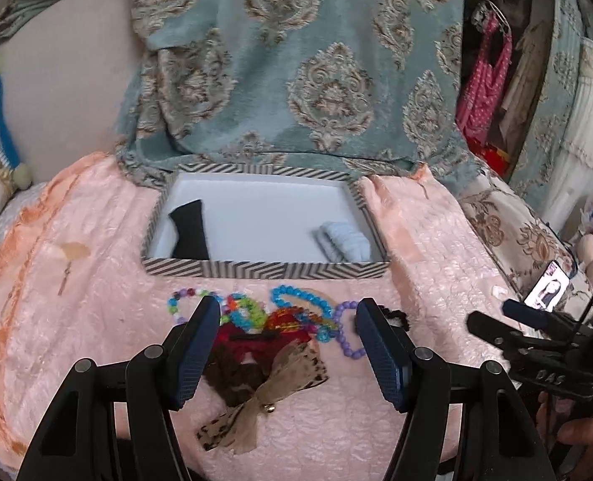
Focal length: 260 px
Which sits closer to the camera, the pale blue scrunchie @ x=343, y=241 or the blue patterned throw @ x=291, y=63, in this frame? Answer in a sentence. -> Between the pale blue scrunchie @ x=343, y=241 and the blue patterned throw @ x=291, y=63, the lens is nearest to the pale blue scrunchie.
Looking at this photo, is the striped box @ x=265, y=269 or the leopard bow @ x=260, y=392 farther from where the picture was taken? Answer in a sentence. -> Given the striped box @ x=265, y=269 and the leopard bow @ x=260, y=392, the farther one from the lens is the striped box.
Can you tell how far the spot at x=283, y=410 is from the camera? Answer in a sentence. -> Along the camera's viewing axis, the spot at x=283, y=410 is 21.2 cm out.
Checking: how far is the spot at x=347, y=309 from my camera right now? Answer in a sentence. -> The range from the camera to the spot at x=347, y=309 is 31.1 cm.
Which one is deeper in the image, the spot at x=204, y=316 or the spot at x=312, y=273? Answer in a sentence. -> From the camera's viewpoint, the farther of the spot at x=312, y=273 and the spot at x=204, y=316 is the spot at x=312, y=273.
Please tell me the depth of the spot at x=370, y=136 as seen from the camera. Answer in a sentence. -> The estimated depth of the spot at x=370, y=136 from the camera is 55.7 cm.
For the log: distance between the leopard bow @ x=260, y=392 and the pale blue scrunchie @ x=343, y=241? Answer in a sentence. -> The leopard bow @ x=260, y=392 and the pale blue scrunchie @ x=343, y=241 are 22.4 cm apart.
